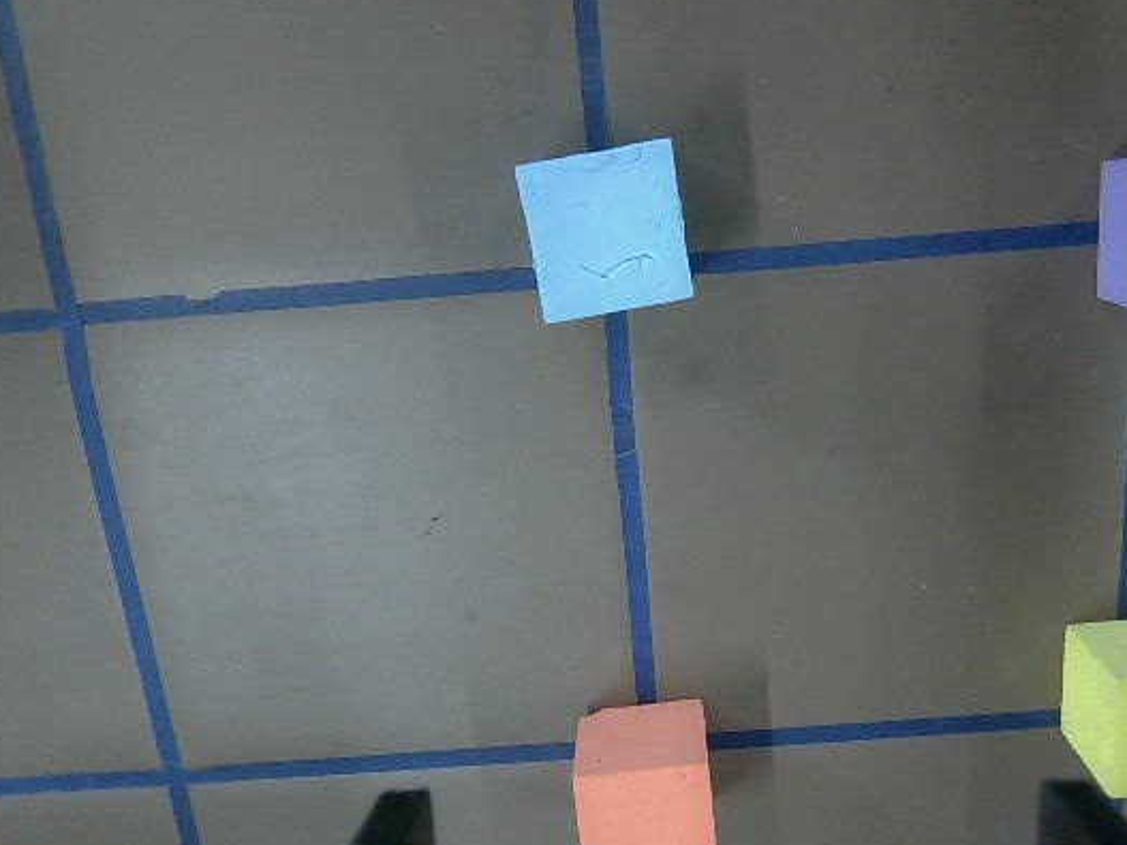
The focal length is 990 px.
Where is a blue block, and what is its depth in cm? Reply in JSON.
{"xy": [601, 212], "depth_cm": 37.4}
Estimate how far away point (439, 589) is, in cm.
48.0
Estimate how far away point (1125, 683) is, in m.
0.427
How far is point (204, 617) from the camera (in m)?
0.485
